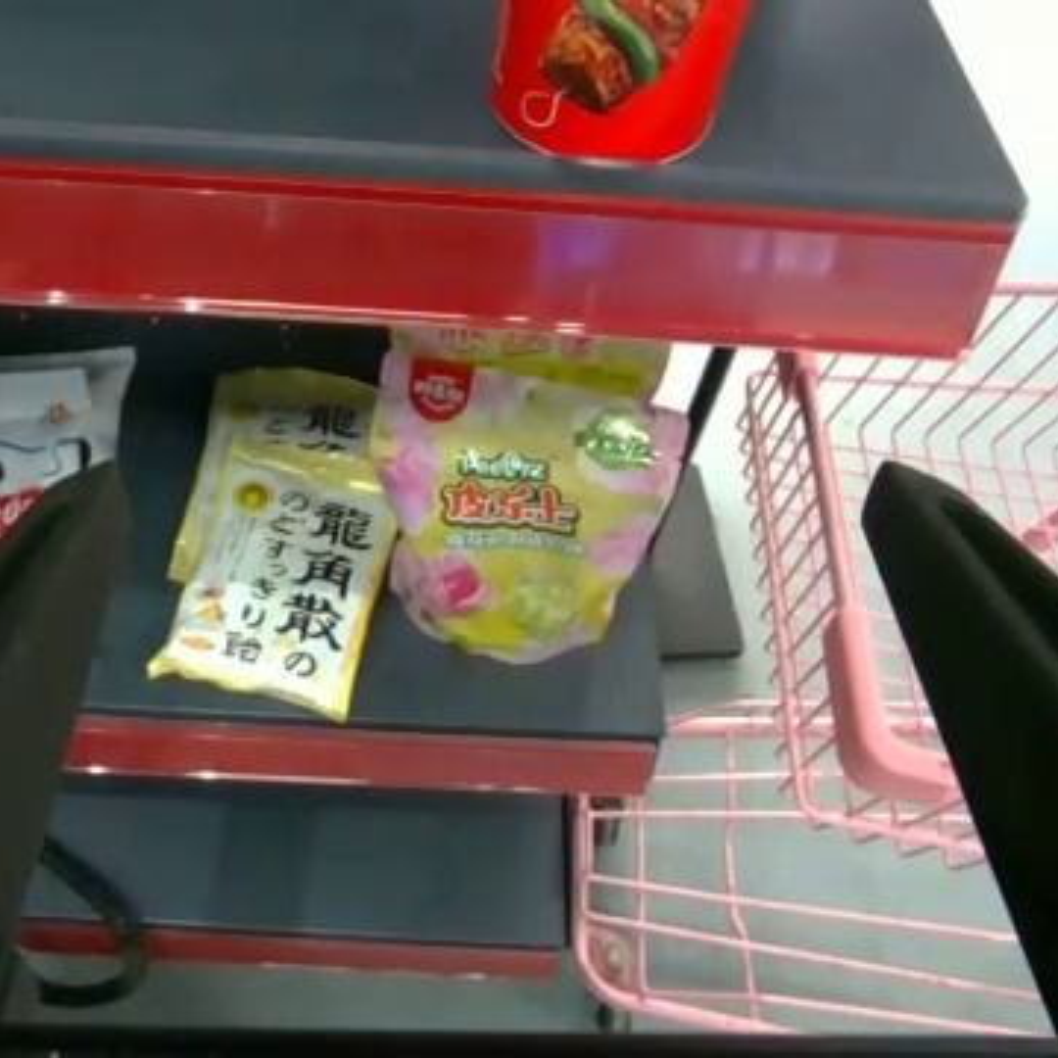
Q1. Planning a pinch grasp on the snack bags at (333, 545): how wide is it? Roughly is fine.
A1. 12 cm.

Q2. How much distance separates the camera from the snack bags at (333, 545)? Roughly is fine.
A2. 65 cm.

